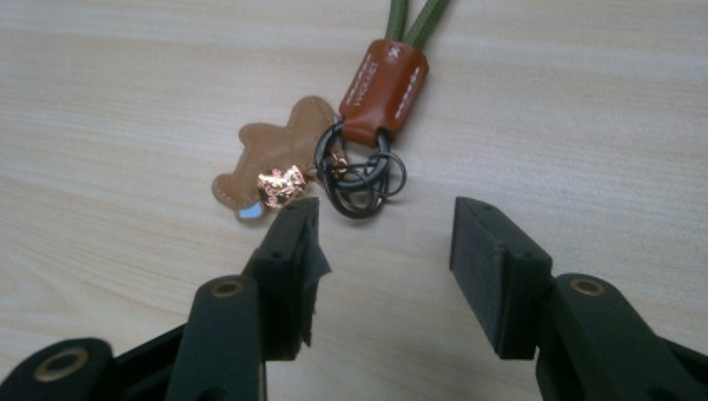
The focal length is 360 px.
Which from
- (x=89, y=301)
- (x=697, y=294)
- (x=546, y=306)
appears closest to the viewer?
(x=546, y=306)

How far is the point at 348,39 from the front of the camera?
15.5 cm

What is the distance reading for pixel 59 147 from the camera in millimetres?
167

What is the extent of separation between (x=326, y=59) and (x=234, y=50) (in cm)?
4.4

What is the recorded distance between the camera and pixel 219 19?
6.65 inches

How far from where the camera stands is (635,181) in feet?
0.407

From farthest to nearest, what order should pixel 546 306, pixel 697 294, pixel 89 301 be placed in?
1. pixel 89 301
2. pixel 697 294
3. pixel 546 306

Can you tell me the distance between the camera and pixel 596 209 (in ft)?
0.407

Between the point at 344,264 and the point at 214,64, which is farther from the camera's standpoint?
the point at 214,64

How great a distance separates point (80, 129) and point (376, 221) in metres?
0.145

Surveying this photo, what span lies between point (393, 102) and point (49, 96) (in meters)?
0.169

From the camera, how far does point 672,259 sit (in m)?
0.117

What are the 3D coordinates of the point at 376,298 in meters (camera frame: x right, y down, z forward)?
(0.008, 0.035, 0.129)

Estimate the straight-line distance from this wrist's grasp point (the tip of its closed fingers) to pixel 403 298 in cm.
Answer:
3.3

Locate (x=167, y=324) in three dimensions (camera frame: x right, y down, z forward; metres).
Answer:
(-0.072, 0.048, 0.140)

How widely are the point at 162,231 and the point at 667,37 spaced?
0.208 meters

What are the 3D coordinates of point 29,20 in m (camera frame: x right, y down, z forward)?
(-0.169, -0.094, 0.189)

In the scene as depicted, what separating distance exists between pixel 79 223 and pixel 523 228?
180 millimetres

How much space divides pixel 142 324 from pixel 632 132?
196mm

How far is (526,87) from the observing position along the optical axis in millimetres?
138

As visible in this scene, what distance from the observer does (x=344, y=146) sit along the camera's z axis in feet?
0.469

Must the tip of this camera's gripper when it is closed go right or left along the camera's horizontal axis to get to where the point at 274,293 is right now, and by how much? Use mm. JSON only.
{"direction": "left", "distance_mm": 24}

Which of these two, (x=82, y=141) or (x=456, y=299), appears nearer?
(x=456, y=299)

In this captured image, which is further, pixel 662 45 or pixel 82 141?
pixel 82 141

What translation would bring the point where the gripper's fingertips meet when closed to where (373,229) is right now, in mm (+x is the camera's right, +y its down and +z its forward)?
(-1, 4, 23)

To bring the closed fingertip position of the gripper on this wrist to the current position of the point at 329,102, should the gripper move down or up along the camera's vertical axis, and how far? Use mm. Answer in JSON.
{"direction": "up", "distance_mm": 47}

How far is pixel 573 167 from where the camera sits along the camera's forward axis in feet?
0.421
